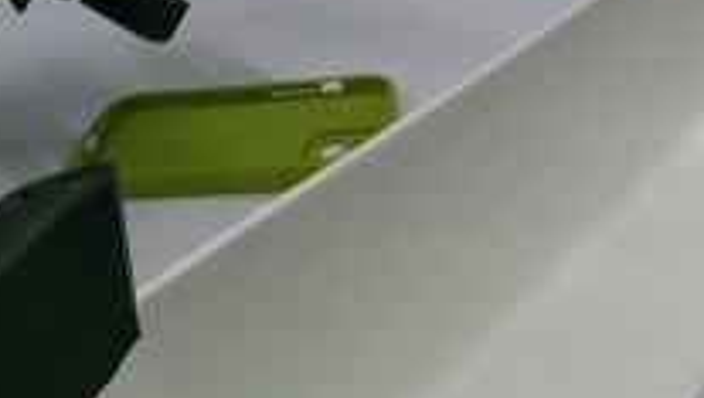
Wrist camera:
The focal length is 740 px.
The point at (334, 287) appears at a camera distance of 188 millimeters.
The z-distance from the camera to the point at (236, 209) is 325 millimeters.
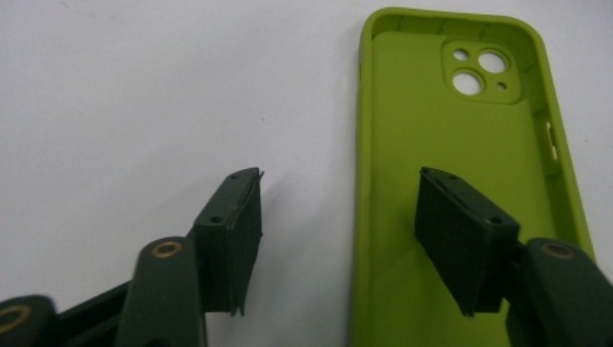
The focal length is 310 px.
The point at (401, 180) appears at a camera distance of 117 millimeters.
The z-distance from the camera to the point at (430, 54) is 138 millimeters.
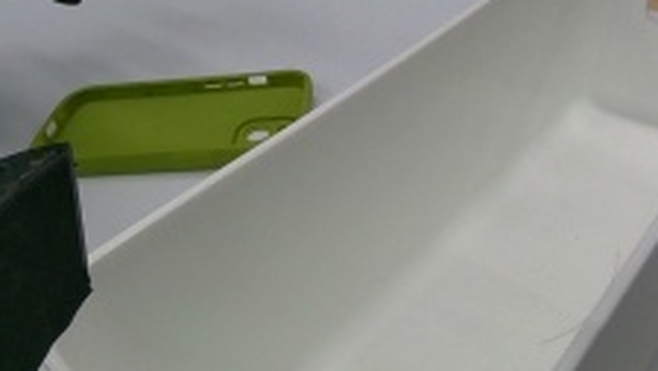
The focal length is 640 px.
The point at (77, 39) appears at a camera distance of 478 millimeters.
The z-distance from the camera to the point at (209, 246) is 172 millimeters.
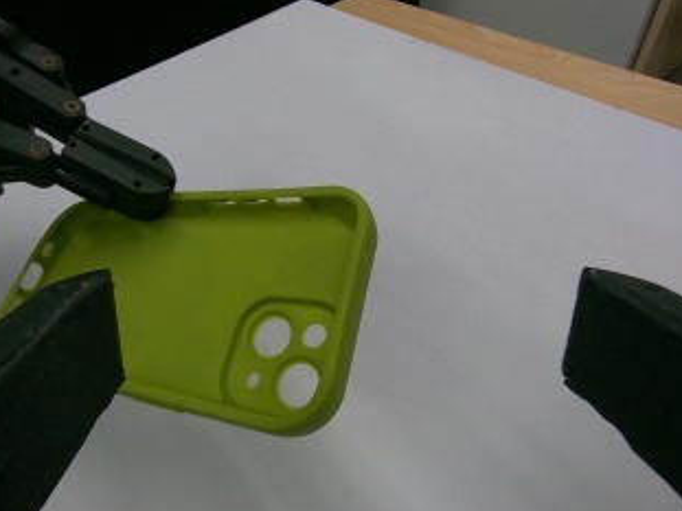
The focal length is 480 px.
The point at (308, 498) appears at a camera distance of 214 millimeters.
The z-distance from the camera to the point at (463, 36) is 540 millimeters.
